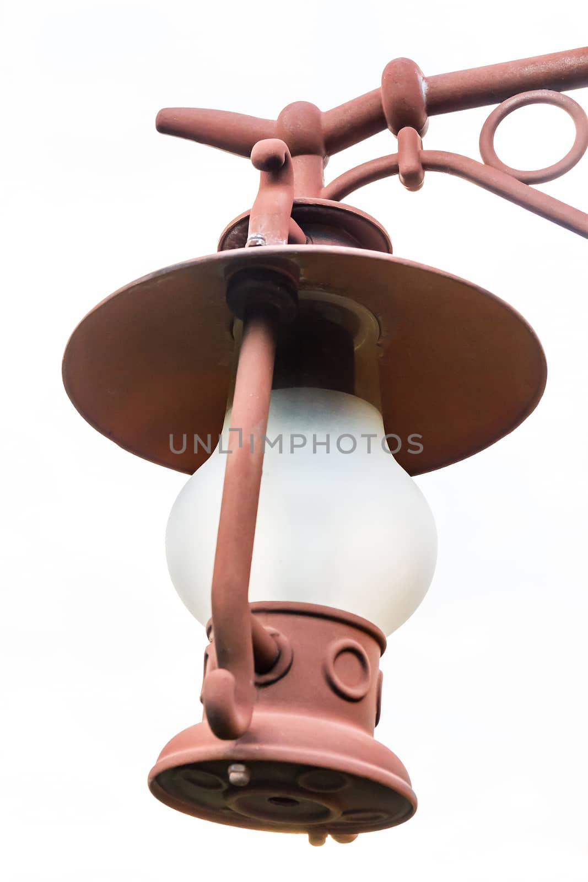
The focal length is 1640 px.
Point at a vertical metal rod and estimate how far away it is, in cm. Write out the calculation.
Pixel: (242, 534)
Edge pixels: (228, 736), (257, 308)
Span in pixels = √((257 - 228)² + (736 - 308)²) = 429 px
Physical span ≈ 37.2 cm
Depth = focal length × physical span / span in pixels = 1640 × 37.2 / 429 = 142.2 cm
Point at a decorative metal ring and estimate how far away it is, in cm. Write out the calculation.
Pixel: (335, 677)
Edge pixels: (339, 640), (355, 700)
Span in pixels = √((355 - 339)² + (700 - 640)²) = 62 px
Physical span ≈ 5.9 cm
Depth = focal length × physical span / span in pixels = 1640 × 5.9 / 62 = 156.1 cm
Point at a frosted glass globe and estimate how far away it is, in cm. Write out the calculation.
Pixel: (317, 515)
Edge pixels: (173, 507), (433, 523)
Span in pixels = √((433 - 173)² + (523 - 507)²) = 260 px
Physical span ≈ 25.7 cm
Depth = focal length × physical span / span in pixels = 1640 × 25.7 / 260 = 162.1 cm
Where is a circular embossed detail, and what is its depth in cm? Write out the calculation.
Pixel: (283, 806)
Edge pixels: (226, 799), (340, 813)
Span in pixels = √((340 - 226)² + (813 - 799)²) = 115 px
Physical span ≈ 10.9 cm
Depth = focal length × physical span / span in pixels = 1640 × 10.9 / 115 = 155.4 cm
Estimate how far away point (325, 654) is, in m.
1.549
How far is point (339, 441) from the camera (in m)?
1.657
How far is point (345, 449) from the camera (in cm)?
165.2
